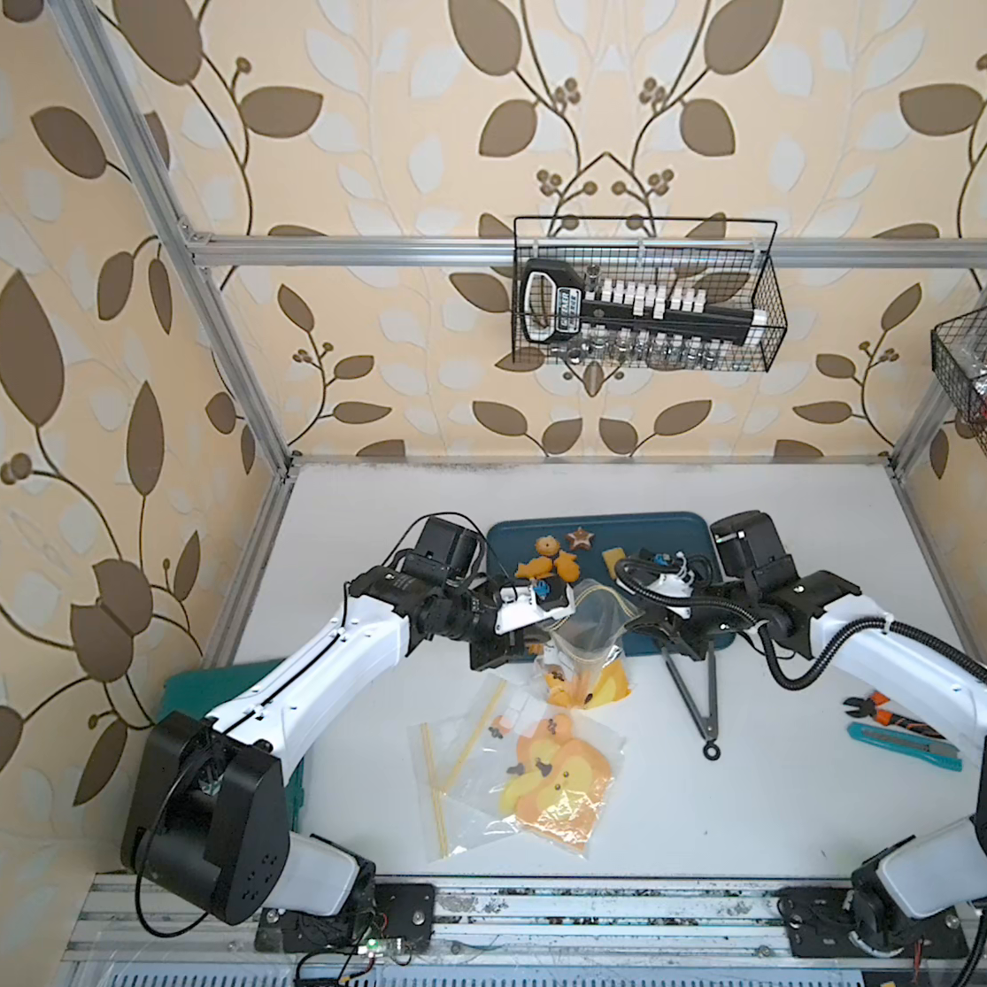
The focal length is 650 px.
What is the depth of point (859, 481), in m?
1.210
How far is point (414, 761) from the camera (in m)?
0.878
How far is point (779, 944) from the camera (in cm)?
73.8
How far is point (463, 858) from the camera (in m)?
0.800
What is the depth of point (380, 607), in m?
0.585
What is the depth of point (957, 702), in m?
0.488
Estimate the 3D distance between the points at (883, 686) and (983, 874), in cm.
15.9
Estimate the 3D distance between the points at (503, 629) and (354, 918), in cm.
32.6
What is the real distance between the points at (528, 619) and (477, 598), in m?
0.061
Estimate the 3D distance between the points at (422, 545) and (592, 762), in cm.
39.2
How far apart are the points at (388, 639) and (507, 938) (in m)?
0.425
